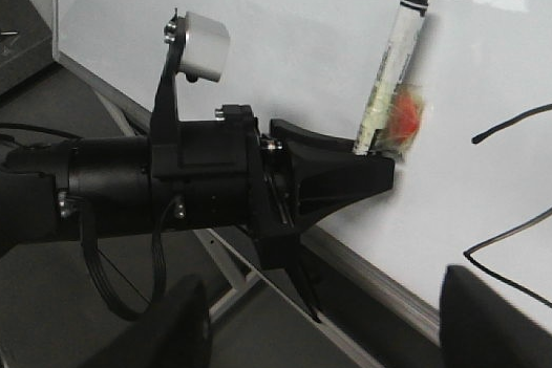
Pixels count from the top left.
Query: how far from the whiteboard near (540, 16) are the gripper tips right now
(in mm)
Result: 201mm
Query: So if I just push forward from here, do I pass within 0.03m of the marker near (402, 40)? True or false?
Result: false
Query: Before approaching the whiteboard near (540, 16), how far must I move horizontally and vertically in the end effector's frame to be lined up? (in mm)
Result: right: 107mm / up: 52mm
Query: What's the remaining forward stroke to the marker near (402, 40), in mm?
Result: 195mm
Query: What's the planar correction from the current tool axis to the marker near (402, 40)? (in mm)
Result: right: 46mm / up: 37mm
